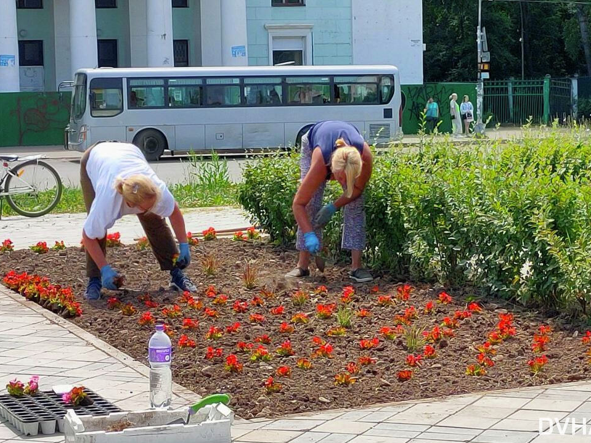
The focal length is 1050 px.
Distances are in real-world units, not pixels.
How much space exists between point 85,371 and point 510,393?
7.74ft

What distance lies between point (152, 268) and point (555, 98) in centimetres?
3794

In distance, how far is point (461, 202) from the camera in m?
7.80

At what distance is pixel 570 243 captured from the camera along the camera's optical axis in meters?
6.82

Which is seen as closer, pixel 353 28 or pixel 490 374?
pixel 490 374

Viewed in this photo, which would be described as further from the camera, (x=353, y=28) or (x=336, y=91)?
(x=353, y=28)

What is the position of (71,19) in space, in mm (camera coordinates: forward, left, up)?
(36319, 7759, 7011)

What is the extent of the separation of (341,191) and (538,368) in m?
3.53

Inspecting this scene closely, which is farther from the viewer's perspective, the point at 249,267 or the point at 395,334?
the point at 249,267

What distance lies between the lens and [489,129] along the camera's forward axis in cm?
4232

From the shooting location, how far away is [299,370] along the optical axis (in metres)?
5.85

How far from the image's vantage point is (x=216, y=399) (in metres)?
4.63

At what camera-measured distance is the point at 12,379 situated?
5.82 m

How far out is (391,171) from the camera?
8854 millimetres

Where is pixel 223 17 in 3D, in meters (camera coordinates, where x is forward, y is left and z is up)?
(38.36, 2.63, 7.45)

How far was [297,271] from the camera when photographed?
8752 millimetres

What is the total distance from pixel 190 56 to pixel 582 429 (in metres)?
37.9

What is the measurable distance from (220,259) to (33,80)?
31.9 metres

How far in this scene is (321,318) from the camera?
7.14 m

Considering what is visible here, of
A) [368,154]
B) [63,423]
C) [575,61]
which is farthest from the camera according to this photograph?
[575,61]

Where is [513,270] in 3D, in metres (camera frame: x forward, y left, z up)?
(7.34, -1.51, -0.34)

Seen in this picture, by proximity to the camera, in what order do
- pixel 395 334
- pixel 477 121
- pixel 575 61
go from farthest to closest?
pixel 575 61 → pixel 477 121 → pixel 395 334

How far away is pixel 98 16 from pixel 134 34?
1.75m
